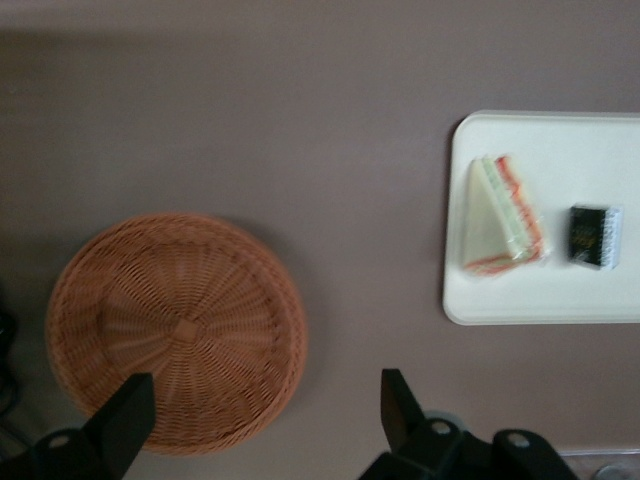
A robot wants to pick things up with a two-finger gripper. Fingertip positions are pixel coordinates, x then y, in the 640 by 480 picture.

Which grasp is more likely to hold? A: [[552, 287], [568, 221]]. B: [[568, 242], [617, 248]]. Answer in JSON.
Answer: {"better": "B", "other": "misses"}

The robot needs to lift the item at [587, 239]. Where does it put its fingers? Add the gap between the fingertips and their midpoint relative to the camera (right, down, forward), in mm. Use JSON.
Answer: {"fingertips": [[583, 269], [603, 204]], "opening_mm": 83, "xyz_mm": [334, -10, 476]}

